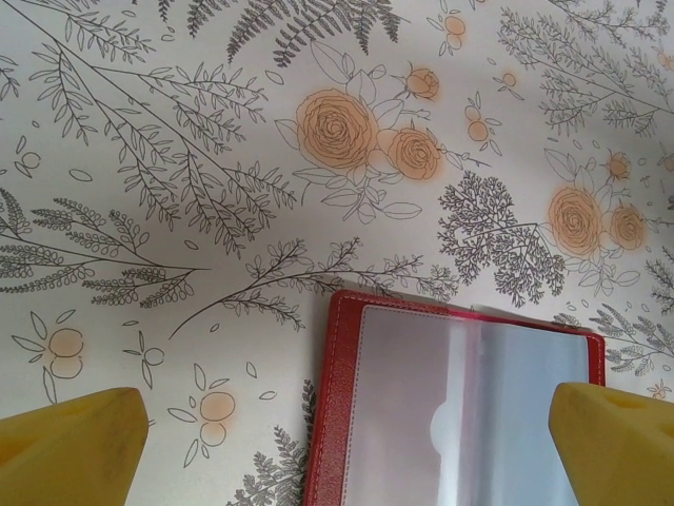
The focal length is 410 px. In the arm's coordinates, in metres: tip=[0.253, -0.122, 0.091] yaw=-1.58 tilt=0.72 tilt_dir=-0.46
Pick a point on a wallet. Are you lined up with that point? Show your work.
Wallet: pixel (436, 394)
Where the gripper would land if lowered vertically: (278, 373)
Offset right in the image ≈ 0.070 m
Offset up in the image ≈ -0.012 m
Image right, in the arm's axes = (cos(yaw), sin(yaw)) = (cos(-1.58), sin(-1.58)) = (-0.009, -1.000)
Image up, in the arm's axes = (-sin(yaw), cos(yaw)) = (1.000, -0.009)
Move = offset right × image right + offset up × image up = 0.070 × (-0.009, -1.000) + (-0.012) × (1.000, -0.009) = (-0.013, -0.070) m
Target = tip + move = (0.253, -0.122) + (-0.013, -0.070) = (0.240, -0.192) m
Length of the move = √((-0.013)² + (-0.070)²) = 0.071 m
Lined up (within 0.02 m)? 0.071 ≥ 0.02, so no
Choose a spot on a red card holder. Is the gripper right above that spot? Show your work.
Red card holder: pixel (331, 426)
Where the gripper would land if lowered vertically: (278, 373)
Offset right in the image ≈ 0.019 m
Offset up in the image ≈ -0.020 m
Image right, in the arm's axes = (cos(yaw), sin(yaw)) = (cos(-1.58), sin(-1.58)) = (-0.009, -1.000)
Image up, in the arm's axes = (-sin(yaw), cos(yaw)) = (1.000, -0.009)
Move = offset right × image right + offset up × image up = 0.019 × (-0.009, -1.000) + (-0.020) × (1.000, -0.009) = (-0.020, -0.019) m
Target = tip + move = (0.253, -0.122) + (-0.020, -0.019) = (0.233, -0.141) m
Length of the move = √((-0.020)² + (-0.019)²) = 0.028 m
Lined up (within 0.02 m)? 0.028 ≥ 0.02, so no
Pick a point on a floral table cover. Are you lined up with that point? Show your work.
Floral table cover: pixel (218, 162)
Where the gripper would land if lowered vertically: (278, 373)
Offset right in the image ≈ -0.028 m
Offset up in the image ≈ 0.086 m
Image right, in the arm's axes = (cos(yaw), sin(yaw)) = (cos(-1.58), sin(-1.58)) = (-0.009, -1.000)
Image up, in the arm's axes = (-sin(yaw), cos(yaw)) = (1.000, -0.009)
Move = offset right × image right + offset up × image up = -0.028 × (-0.009, -1.000) + 0.086 × (1.000, -0.009) = (0.086, 0.027) m
Target = tip + move = (0.253, -0.122) + (0.086, 0.027) = (0.339, -0.095) m
Length of the move = √(0.086² + 0.027²) = 0.090 m
Lined up (within 0.02 m)? 0.090 ≥ 0.02, so no
